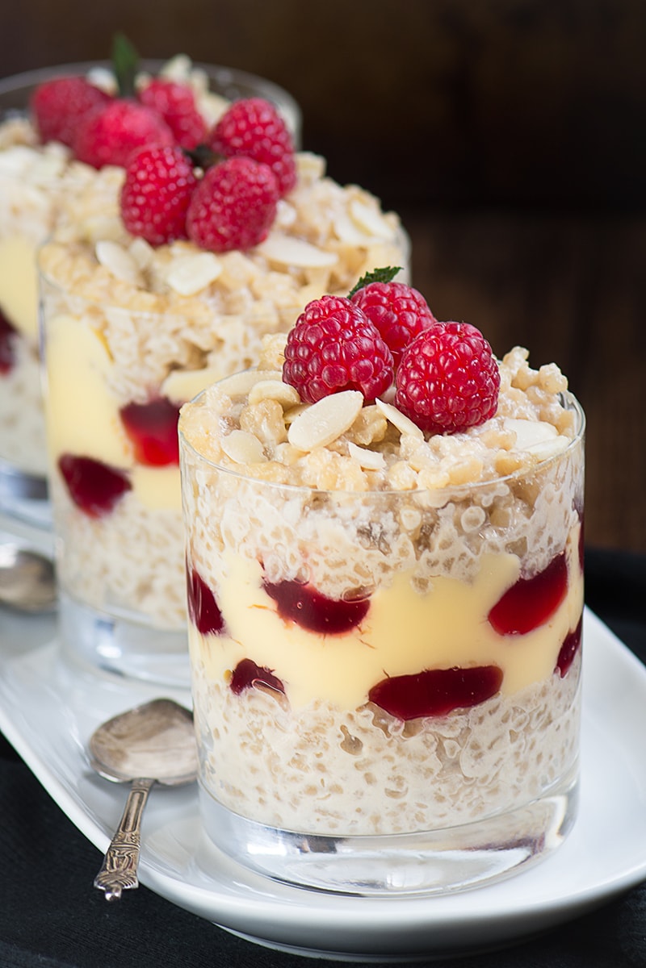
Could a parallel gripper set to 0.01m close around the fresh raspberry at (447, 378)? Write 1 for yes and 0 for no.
0
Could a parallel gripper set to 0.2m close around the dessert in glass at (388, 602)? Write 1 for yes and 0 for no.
1
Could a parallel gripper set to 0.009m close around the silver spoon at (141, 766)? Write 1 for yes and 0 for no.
0
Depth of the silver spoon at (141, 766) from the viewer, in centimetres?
44.9
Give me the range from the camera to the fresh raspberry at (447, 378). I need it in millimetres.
384
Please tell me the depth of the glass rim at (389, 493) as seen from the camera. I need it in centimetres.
37.4
